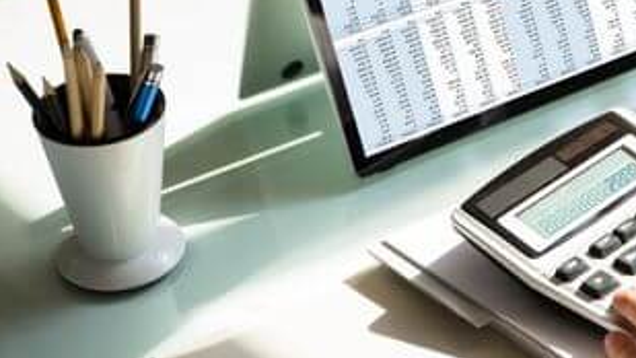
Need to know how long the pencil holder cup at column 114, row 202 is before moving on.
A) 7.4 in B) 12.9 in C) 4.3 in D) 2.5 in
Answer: C
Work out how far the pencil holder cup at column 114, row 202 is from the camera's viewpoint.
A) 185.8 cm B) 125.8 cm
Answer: B
